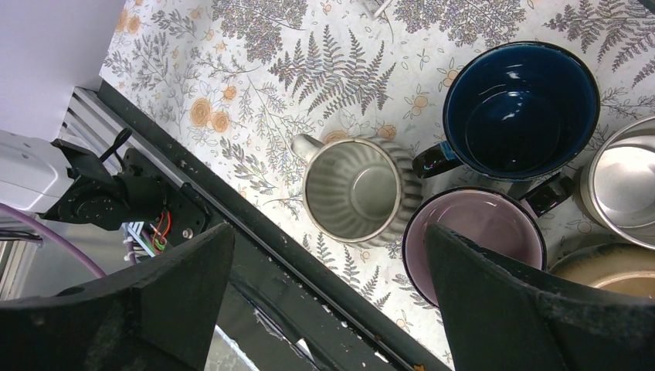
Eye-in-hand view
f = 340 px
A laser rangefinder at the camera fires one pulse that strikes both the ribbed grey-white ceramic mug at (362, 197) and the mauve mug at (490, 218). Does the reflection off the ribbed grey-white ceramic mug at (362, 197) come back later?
yes
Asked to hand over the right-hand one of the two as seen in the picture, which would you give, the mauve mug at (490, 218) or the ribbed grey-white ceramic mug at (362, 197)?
the mauve mug
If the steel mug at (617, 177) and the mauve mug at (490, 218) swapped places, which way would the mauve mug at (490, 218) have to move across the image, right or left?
right
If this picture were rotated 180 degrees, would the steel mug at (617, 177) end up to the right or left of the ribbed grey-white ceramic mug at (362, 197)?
left
